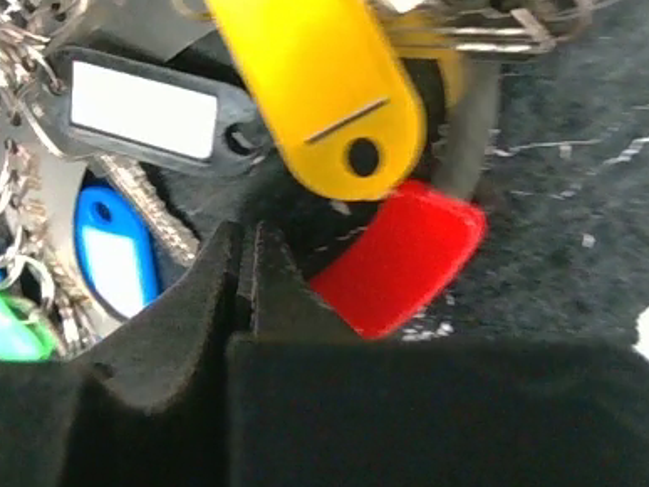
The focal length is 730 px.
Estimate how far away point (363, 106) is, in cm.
10.8
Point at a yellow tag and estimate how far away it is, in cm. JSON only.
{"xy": [301, 31], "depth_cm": 10.8}
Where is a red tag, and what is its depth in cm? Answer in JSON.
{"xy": [399, 266], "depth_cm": 12.8}
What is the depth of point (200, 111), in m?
0.138
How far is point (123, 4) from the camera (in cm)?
13.9
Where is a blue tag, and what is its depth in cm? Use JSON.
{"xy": [113, 237], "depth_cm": 16.6}
